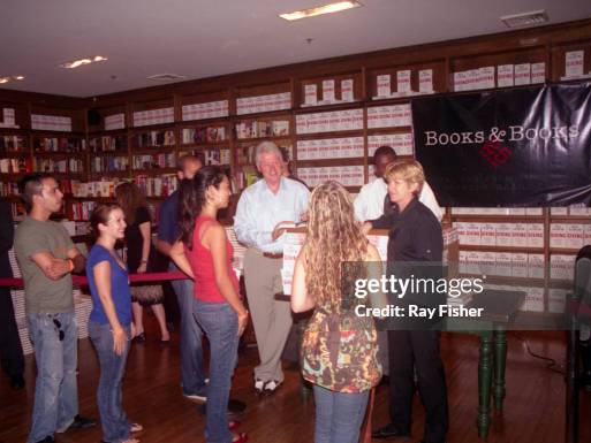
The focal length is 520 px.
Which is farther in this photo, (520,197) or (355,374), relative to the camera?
(520,197)

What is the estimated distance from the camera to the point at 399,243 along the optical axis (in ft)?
8.92

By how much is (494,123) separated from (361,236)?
164 inches

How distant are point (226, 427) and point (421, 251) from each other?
1.39 meters

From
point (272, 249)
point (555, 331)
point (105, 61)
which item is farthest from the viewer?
point (105, 61)

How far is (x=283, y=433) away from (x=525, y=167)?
153 inches

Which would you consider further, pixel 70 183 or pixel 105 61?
pixel 70 183

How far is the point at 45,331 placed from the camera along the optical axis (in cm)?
280

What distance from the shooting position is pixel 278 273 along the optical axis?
375cm

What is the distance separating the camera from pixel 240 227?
149 inches

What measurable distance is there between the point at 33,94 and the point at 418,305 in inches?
308

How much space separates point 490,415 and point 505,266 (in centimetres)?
298

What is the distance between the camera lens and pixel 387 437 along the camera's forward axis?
3042 mm

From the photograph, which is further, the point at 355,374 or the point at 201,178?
the point at 201,178

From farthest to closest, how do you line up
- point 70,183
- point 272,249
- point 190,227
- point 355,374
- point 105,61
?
point 70,183 > point 105,61 > point 272,249 > point 190,227 > point 355,374

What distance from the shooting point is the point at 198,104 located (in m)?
7.98

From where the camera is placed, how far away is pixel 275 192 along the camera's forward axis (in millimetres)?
3841

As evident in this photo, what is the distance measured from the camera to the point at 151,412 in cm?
349

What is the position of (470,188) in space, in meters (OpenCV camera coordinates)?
(1.92, -0.37, 5.82)

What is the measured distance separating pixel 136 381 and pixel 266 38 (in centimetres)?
365

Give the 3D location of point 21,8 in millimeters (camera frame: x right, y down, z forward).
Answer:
(-2318, -1802, 4353)

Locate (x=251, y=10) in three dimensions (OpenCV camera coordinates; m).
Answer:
(-0.39, -1.87, 4.63)

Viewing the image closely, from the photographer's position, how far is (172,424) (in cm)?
330
